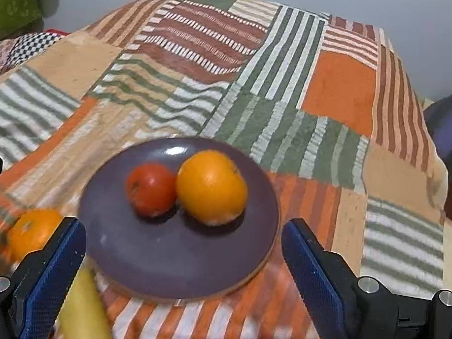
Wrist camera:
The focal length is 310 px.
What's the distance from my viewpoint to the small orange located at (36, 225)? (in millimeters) 231 mm
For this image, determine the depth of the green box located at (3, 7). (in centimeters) 120.5 cm
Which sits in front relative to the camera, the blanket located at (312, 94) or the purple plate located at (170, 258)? the purple plate
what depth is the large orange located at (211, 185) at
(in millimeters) 252 mm
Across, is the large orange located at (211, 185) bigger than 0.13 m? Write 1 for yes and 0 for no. 0
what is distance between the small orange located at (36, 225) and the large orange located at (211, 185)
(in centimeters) 15.3 cm
